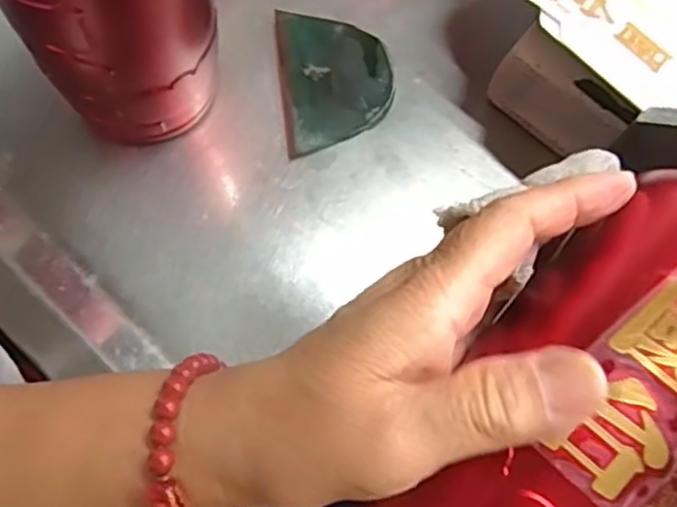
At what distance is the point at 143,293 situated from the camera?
1.098 ft

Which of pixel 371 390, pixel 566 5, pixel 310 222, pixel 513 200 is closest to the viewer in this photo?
pixel 371 390

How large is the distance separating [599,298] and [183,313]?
0.190 m

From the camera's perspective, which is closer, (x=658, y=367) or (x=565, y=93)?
(x=658, y=367)

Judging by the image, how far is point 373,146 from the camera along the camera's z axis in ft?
1.202

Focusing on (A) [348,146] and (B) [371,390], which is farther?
(A) [348,146]

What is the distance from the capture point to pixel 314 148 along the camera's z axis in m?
0.359

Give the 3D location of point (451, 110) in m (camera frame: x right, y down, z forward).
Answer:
(0.060, -0.077, 0.375)

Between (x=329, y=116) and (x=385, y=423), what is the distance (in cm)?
21.2

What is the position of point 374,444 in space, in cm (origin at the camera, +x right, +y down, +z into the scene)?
(0.9, 5.0, 18.6)

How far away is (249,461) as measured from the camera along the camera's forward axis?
0.646 feet

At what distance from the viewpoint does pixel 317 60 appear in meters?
0.370

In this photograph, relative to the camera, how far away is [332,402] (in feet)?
0.624

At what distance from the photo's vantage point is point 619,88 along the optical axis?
0.295 metres

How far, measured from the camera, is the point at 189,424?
0.209 meters

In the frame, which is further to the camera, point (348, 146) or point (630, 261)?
point (348, 146)

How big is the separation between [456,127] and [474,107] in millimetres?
15

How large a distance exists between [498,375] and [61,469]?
0.440 feet

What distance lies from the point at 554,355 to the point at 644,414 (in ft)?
0.115

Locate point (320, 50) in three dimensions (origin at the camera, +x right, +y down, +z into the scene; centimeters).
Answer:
(-1.0, -10.9, 37.2)

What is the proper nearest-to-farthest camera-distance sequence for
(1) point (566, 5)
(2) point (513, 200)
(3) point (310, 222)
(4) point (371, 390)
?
(4) point (371, 390), (2) point (513, 200), (1) point (566, 5), (3) point (310, 222)

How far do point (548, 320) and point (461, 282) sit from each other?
42mm

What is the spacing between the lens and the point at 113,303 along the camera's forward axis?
334 millimetres
